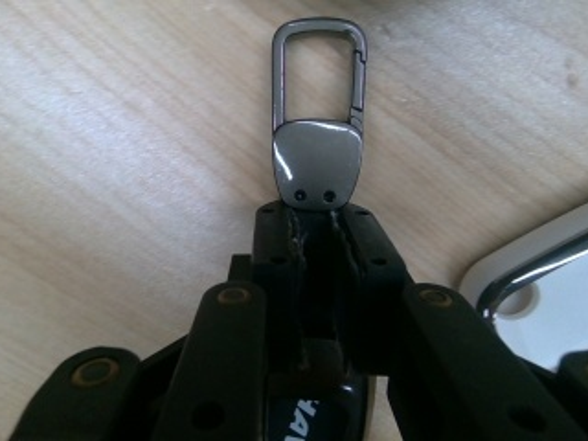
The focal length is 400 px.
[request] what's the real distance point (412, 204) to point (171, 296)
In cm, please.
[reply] 7.1 cm
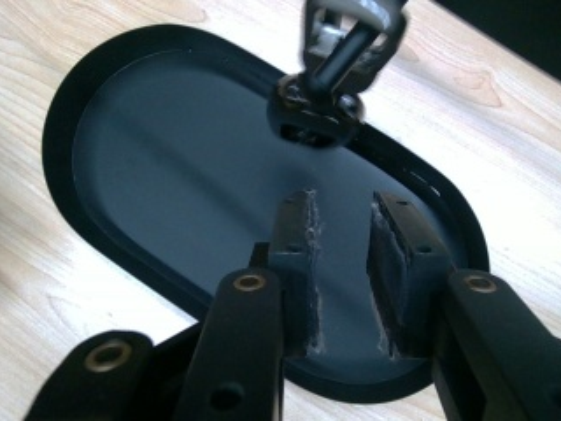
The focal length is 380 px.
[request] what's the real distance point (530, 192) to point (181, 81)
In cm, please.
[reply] 25.4 cm
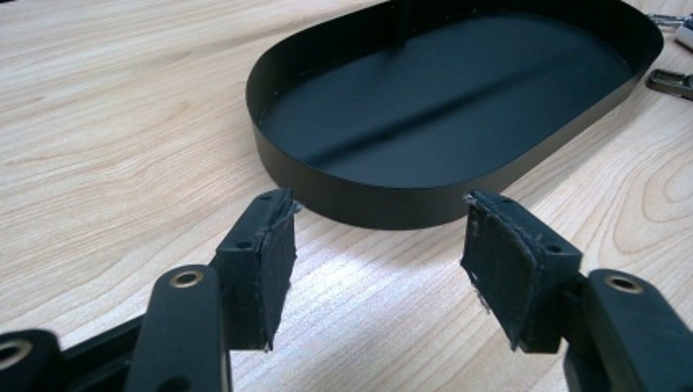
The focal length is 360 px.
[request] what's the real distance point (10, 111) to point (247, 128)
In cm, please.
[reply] 14.8 cm
